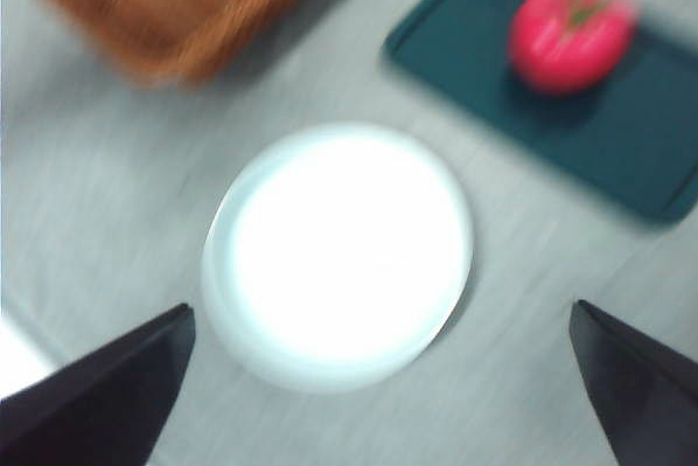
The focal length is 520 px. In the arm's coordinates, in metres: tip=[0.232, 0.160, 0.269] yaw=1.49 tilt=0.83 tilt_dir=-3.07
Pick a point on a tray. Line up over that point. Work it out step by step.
Tray: at (667, 111)
Where the gripper would land: (438, 402)
Gap right in the image ~ 0.176 m
Gap up in the image ~ 0.201 m
Image right, in the arm's axes = (cos(yaw), sin(yaw)) = (cos(1.49), sin(1.49)) = (0.081, 0.997)
Image up, in the arm's axes = (-sin(yaw), cos(yaw)) = (-0.997, 0.081)
Move = gap right * image right + gap up * image up = 0.176 * (0.081, 0.997) + 0.201 * (-0.997, 0.081) = (-0.186, 0.192) m
Goal = tip + move = (0.232, 0.160) + (-0.186, 0.192) = (0.046, 0.352) m
Distance to move = sqrt((-0.186)**2 + 0.192**2) = 0.267 m
Lined up before the move (within 0.02 m)? 0.267 >= 0.02, so no
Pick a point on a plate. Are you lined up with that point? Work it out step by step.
Plate: at (340, 254)
Where the gripper would land: (438, 402)
Gap right in the image ~ -0.067 m
Gap up in the image ~ 0.099 m
Image right, in the arm's axes = (cos(yaw), sin(yaw)) = (cos(1.49), sin(1.49)) = (0.081, 0.997)
Image up, in the arm's axes = (-sin(yaw), cos(yaw)) = (-0.997, 0.081)
Move = gap right * image right + gap up * image up = -0.067 * (0.081, 0.997) + 0.099 * (-0.997, 0.081) = (-0.104, -0.059) m
Goal = tip + move = (0.232, 0.160) + (-0.104, -0.059) = (0.128, 0.101) m
Distance to move = sqrt((-0.104)**2 + (-0.059)**2) = 0.120 m
Lined up (within 0.02 m)? 0.120 >= 0.02, so no
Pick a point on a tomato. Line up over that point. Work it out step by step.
Tomato: at (570, 29)
Where the gripper would land: (438, 402)
Gap right in the image ~ 0.102 m
Gap up in the image ~ 0.233 m
Image right, in the arm's axes = (cos(yaw), sin(yaw)) = (cos(1.49), sin(1.49)) = (0.081, 0.997)
Image up, in the arm's axes = (-sin(yaw), cos(yaw)) = (-0.997, 0.081)
Move = gap right * image right + gap up * image up = 0.102 * (0.081, 0.997) + 0.233 * (-0.997, 0.081) = (-0.224, 0.121) m
Goal = tip + move = (0.232, 0.160) + (-0.224, 0.121) = (0.008, 0.281) m
Distance to move = sqrt((-0.224)**2 + 0.121**2) = 0.255 m
Lined up before the move (within 0.02 m)? 0.255 >= 0.02, so no
